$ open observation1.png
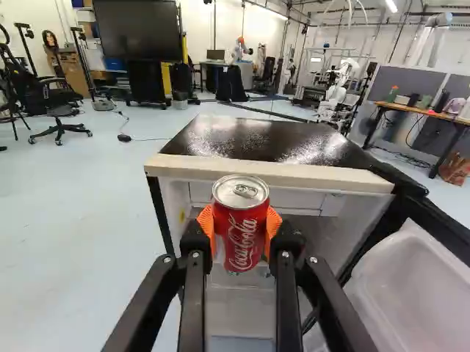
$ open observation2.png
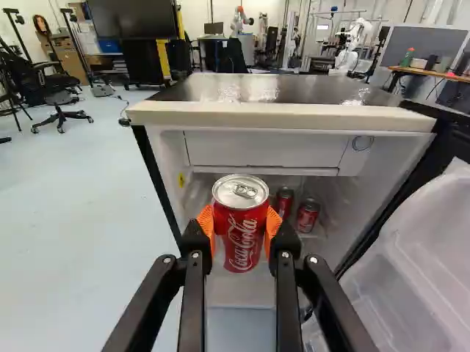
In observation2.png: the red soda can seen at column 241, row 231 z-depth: 0.17 m
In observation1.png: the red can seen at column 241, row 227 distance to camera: 0.17 m
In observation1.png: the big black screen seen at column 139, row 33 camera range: 2.96 m
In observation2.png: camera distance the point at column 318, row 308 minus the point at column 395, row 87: -2.56 m
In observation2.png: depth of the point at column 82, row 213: 1.10 m
